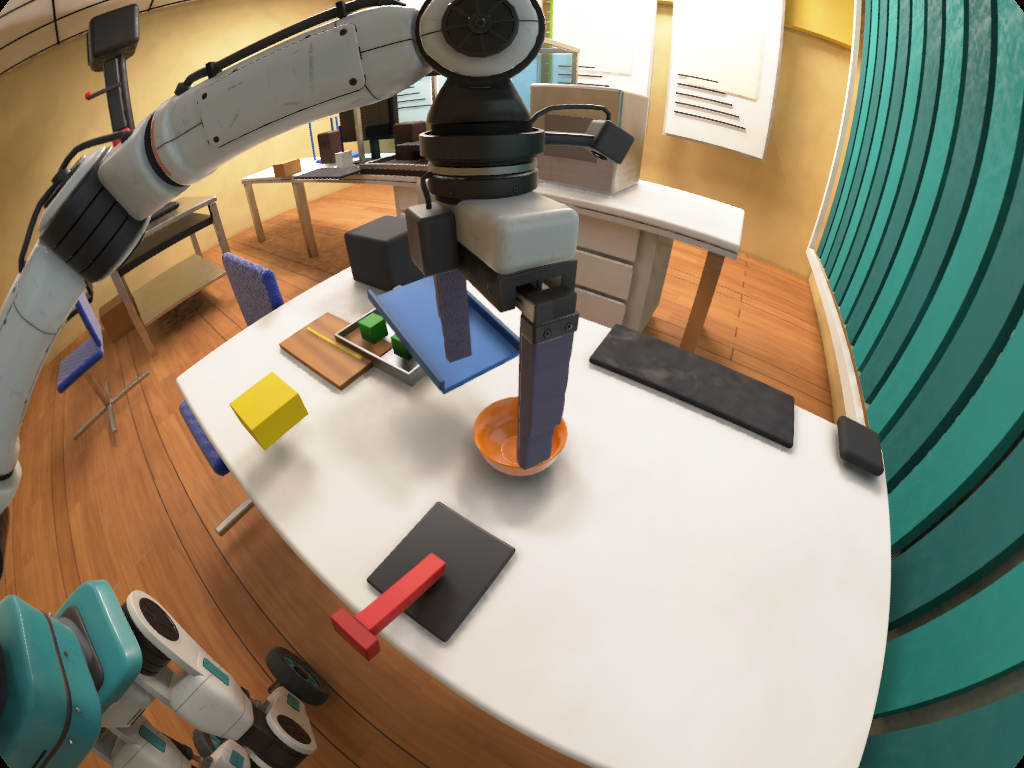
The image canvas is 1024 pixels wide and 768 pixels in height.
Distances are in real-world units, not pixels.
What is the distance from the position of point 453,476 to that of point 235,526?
49.76 inches

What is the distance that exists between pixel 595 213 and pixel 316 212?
4130 millimetres

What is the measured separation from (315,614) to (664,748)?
44.16 inches

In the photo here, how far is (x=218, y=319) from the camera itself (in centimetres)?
225.0

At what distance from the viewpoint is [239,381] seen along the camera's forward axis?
0.635 m

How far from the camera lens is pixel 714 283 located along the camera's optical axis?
4.315 feet

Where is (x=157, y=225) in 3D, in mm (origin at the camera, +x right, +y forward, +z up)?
(-2389, 1615, 1068)

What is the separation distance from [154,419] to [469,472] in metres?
2.245

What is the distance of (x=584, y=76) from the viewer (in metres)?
2.719

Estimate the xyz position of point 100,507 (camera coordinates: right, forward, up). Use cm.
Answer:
(-210.9, 104.9, -63.3)

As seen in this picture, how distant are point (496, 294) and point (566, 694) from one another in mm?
383

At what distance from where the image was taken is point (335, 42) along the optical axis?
4.62 inches

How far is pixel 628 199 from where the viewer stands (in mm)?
1473

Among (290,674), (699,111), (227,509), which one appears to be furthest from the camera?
(699,111)

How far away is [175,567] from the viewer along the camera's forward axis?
3.151ft

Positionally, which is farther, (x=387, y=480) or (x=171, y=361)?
(x=171, y=361)

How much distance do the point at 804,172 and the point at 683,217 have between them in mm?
2505

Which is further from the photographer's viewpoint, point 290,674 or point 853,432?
point 290,674

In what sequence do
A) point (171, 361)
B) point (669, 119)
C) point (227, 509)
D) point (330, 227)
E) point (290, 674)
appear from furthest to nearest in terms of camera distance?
1. point (330, 227)
2. point (669, 119)
3. point (171, 361)
4. point (227, 509)
5. point (290, 674)

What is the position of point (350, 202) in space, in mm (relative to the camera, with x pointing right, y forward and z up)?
(-2093, 4258, 2353)

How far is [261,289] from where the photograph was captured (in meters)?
0.824

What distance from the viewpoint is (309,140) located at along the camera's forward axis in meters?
4.060

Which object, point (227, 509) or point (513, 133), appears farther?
point (227, 509)
